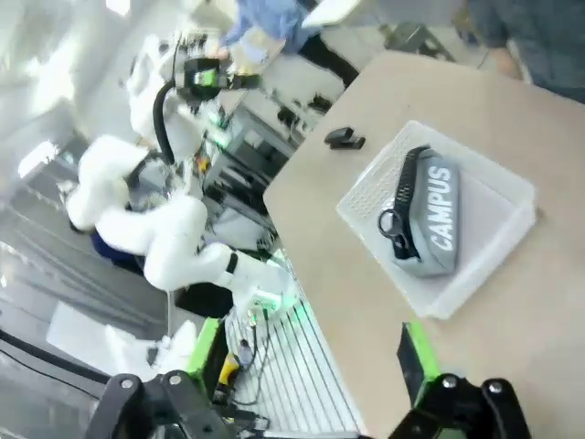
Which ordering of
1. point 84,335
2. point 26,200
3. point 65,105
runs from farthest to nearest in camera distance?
point 65,105
point 26,200
point 84,335

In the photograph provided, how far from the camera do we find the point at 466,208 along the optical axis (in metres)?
0.462

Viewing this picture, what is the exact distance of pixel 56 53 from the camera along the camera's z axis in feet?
7.567

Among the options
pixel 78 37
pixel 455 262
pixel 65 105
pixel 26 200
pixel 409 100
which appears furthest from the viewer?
pixel 65 105

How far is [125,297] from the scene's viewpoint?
359.4 centimetres

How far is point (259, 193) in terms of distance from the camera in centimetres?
263.6

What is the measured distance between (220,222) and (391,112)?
6.723ft

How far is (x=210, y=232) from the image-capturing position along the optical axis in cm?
259.8

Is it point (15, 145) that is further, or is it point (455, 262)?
point (15, 145)

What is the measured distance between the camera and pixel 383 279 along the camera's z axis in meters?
0.534

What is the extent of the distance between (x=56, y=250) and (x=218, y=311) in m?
2.302

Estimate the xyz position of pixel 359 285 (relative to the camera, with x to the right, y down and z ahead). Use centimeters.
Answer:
(11.7, 10.1, 56.9)

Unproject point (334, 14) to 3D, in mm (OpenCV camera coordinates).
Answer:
(207, -1089, 1423)

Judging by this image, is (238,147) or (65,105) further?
(65,105)

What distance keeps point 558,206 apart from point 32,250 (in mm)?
4100

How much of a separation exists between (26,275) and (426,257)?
3.695 metres

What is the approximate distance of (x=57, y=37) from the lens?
82.79 inches

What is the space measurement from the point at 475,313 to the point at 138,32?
217.81 inches

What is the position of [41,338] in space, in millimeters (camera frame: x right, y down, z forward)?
(-2379, 1041, 2345)

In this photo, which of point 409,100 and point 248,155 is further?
point 248,155

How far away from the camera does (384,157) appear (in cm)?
56.1

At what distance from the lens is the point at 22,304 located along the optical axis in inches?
93.51

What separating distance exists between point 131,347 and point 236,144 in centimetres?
144.6
